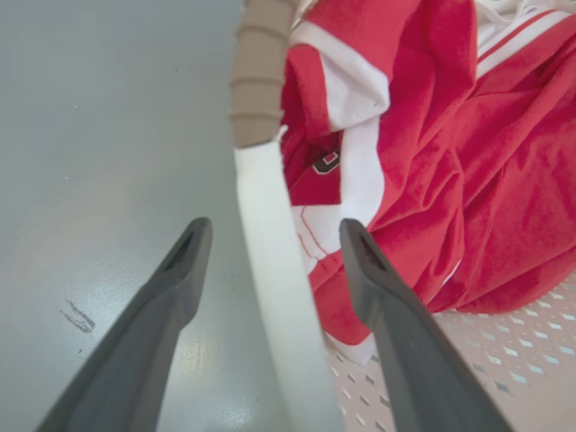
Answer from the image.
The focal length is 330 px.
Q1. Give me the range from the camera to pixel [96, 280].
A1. 18.8 centimetres

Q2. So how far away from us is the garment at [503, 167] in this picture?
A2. 17.9 centimetres

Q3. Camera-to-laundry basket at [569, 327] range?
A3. 19.2 centimetres

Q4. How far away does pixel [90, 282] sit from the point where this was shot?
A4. 18.8 centimetres

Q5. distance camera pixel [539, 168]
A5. 18.6 centimetres

